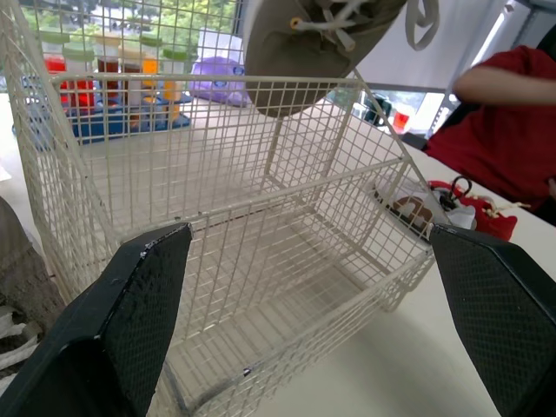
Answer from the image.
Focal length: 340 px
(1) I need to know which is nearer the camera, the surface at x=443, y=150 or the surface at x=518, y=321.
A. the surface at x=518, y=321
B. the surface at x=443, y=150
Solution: A.
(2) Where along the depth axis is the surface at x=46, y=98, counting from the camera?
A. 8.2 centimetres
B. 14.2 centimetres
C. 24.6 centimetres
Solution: B.
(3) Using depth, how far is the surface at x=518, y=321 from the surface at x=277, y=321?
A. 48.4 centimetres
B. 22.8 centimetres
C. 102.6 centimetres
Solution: B.
